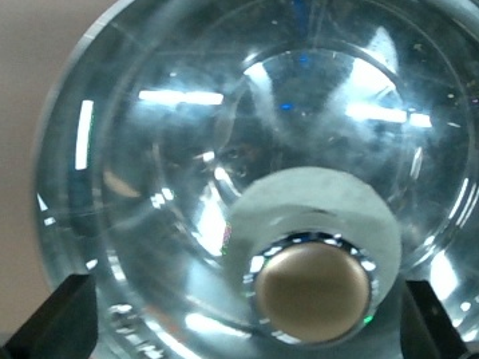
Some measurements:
1. After turning the picture upside down, would the beige knob end up nearer the top edge than the lid?
yes
2. If the lid and the beige knob were towed in a line straight toward the camera, would the lid be in front?
no
3. Ignoring the half of the frame that the lid is missing from, which half remains to look at, right or left?
right
4. Scanning the photo from top to bottom, which of the beige knob or the lid would you reach first?
the lid
5. To slide the beige knob to the horizontal centre of the photo, which way should it move, right or left?
left
6. If the two were slid sideways, each keeping its distance from the camera, until they overlapped in the picture, which of the lid or the beige knob would be on top?
the beige knob
